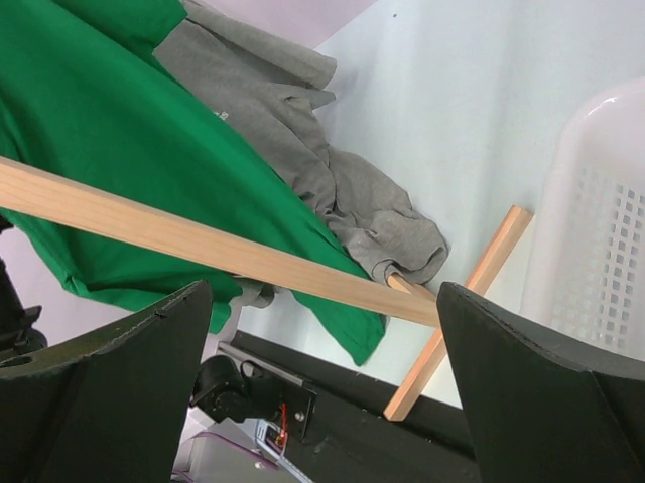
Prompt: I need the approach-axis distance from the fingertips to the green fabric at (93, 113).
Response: About 293 mm

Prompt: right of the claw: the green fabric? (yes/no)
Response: No

